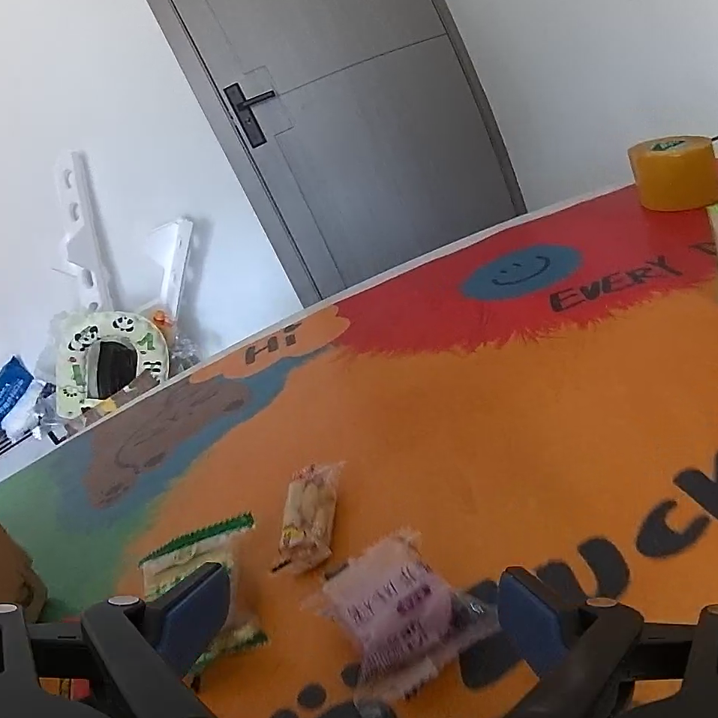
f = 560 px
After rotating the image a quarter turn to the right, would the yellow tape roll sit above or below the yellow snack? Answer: below
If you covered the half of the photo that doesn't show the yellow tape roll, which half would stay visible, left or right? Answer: right
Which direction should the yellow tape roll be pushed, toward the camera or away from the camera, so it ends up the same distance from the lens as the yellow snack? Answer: toward the camera
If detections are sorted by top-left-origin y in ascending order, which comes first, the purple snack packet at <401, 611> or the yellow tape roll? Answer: the yellow tape roll
